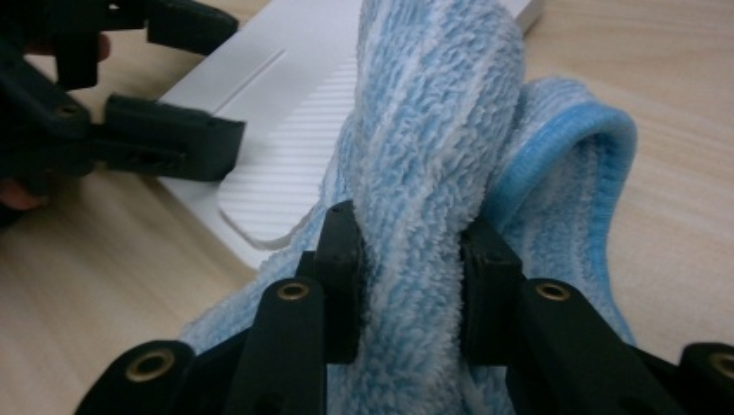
Operator: Which one's nearer, the point at (x=345, y=343) or the point at (x=83, y=144)?
Robot: The point at (x=345, y=343) is nearer.
Operator: Which one's nearer, the point at (x=464, y=341) or the point at (x=693, y=71)?
Robot: The point at (x=464, y=341) is nearer.
Operator: Which one's nearer, the point at (x=497, y=33) or the point at (x=127, y=178)?
Robot: The point at (x=497, y=33) is nearer.
Operator: What's the depth to the point at (x=354, y=343)? I need it in centimeters.
Robot: That's 7 centimeters.
